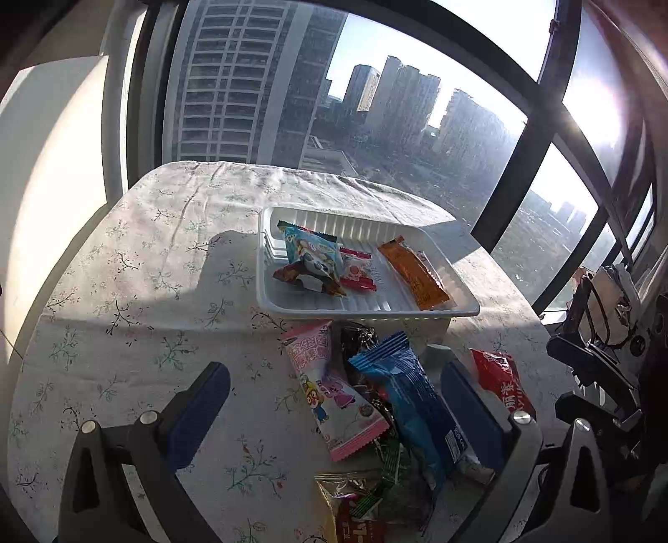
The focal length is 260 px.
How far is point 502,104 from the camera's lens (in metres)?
0.517

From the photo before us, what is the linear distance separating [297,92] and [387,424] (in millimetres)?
649

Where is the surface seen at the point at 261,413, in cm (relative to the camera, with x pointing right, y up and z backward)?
(-5.5, -9.3, -17.3)

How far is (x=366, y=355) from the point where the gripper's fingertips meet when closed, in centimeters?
5.0

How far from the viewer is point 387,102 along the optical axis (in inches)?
20.38

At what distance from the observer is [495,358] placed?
0.242 m

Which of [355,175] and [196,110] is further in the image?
[355,175]

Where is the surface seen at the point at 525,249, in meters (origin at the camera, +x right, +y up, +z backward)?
(0.932, 0.197, -0.989)

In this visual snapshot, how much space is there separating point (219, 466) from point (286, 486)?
48 millimetres

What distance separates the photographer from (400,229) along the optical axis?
41.0 cm

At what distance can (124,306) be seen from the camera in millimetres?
193

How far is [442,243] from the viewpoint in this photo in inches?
19.27

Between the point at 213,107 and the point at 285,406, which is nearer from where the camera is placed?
the point at 285,406

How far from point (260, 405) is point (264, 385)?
0.061ft

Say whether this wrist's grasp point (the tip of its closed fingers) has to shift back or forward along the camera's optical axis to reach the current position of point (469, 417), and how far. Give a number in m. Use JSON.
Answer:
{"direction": "back", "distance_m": 0.053}

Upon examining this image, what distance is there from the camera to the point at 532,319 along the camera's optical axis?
39.0 cm

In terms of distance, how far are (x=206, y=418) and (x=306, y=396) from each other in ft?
0.413

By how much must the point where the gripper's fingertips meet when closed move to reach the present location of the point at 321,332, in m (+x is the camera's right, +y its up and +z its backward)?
(-0.010, 0.000, -0.080)

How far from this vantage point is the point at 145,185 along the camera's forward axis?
360mm

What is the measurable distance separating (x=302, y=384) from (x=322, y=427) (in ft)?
0.127

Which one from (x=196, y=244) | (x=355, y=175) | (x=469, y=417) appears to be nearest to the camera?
(x=469, y=417)

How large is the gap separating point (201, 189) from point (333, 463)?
455 millimetres

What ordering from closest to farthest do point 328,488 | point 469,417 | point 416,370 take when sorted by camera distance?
point 469,417
point 328,488
point 416,370

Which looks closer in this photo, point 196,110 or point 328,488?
point 328,488

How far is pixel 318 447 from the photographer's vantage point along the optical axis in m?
0.165

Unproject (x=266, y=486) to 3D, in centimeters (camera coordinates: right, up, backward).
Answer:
(-4.6, -13.4, -13.3)

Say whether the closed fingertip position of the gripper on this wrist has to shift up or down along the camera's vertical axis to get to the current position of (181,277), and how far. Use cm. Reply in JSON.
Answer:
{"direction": "up", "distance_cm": 4.9}
